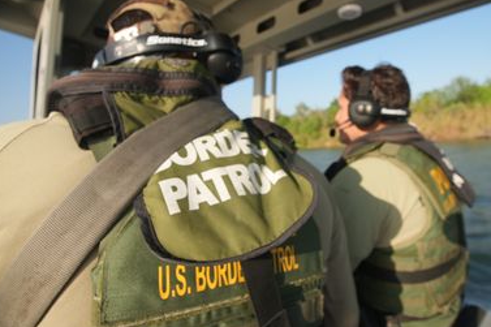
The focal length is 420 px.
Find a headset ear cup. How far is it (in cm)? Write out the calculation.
Position in the image: (223, 56)
Edge pixels: (212, 31), (232, 81)
Apparent size = √((232 − 212)² + (81 − 31)²) = 54 px
Real size ≈ 8.6 cm
Distance = focal length × real size ÷ apparent size = 420 × 8.6 ÷ 54 = 66.9 cm
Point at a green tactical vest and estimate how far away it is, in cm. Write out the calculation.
Position in the image: (425, 257)
Edge pixels: (414, 317), (421, 151)
Apparent size = √((421 − 414)² + (317 − 151)²) = 166 px
Real size ≈ 37.5 cm
Distance = focal length × real size ÷ apparent size = 420 × 37.5 ÷ 166 = 94.9 cm
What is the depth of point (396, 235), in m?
0.949
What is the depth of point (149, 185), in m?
0.463
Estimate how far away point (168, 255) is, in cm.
42.0
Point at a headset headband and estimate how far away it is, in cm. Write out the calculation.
Position in the image: (150, 47)
Edge pixels: (95, 56), (207, 39)
Apparent size = √((207 − 95)² + (56 − 39)²) = 113 px
Real size ≈ 16.6 cm
Distance = focal length × real size ÷ apparent size = 420 × 16.6 ÷ 113 = 61.7 cm
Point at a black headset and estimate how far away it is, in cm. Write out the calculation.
Position in the image: (192, 44)
Edge pixels: (99, 51), (240, 54)
Apparent size = √((240 − 99)² + (54 − 51)²) = 141 px
Real size ≈ 21.9 cm
Distance = focal length × real size ÷ apparent size = 420 × 21.9 ÷ 141 = 65.2 cm
